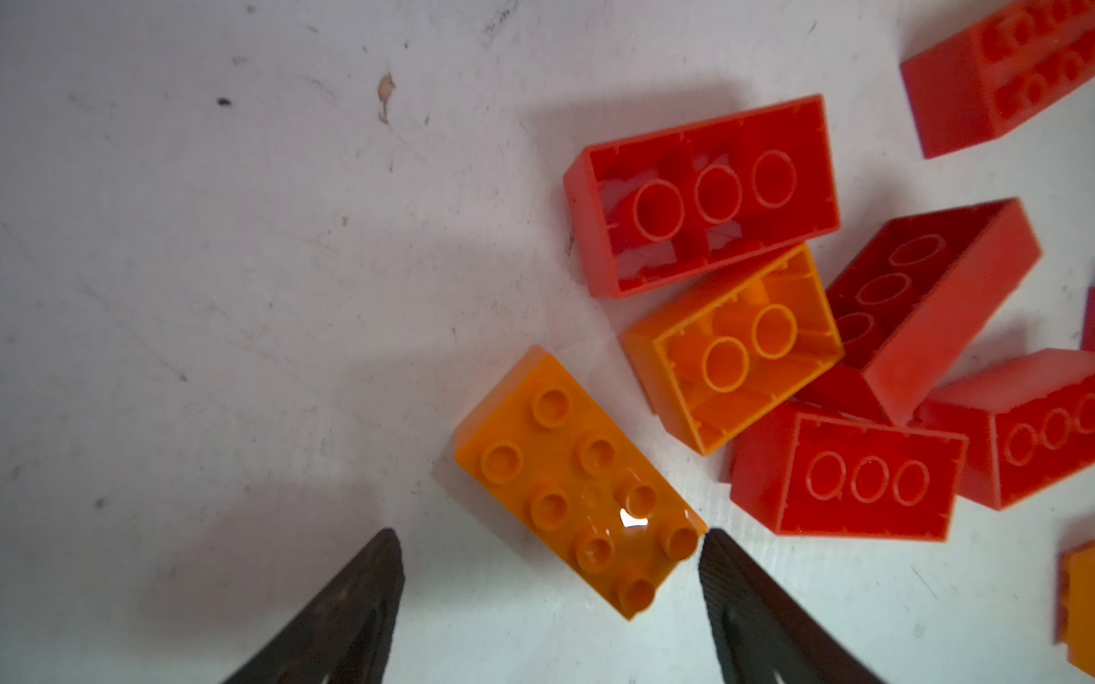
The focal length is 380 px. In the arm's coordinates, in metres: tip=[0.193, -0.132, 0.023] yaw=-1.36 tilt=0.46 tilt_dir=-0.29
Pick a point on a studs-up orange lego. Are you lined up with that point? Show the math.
Studs-up orange lego: at (542, 447)
Where the gripper would land: (547, 556)
Offset right in the image ≈ -0.003 m
Offset up in the image ≈ 0.026 m
Image right, in the arm's axes = (cos(yaw), sin(yaw)) = (cos(-1.36), sin(-1.36)) = (0.209, -0.978)
Image up, in the arm's axes = (-sin(yaw), cos(yaw)) = (0.978, 0.209)
Move = offset right × image right + offset up × image up = -0.003 × (0.209, -0.978) + 0.026 × (0.978, 0.209) = (0.025, 0.008) m
New position = tip + move = (0.193, -0.132) + (0.025, 0.008) = (0.218, -0.124) m
Length of the move = √(0.025² + 0.008²) = 0.026 m
Lined up (within 0.02 m)? 0.026 ≥ 0.02, so no
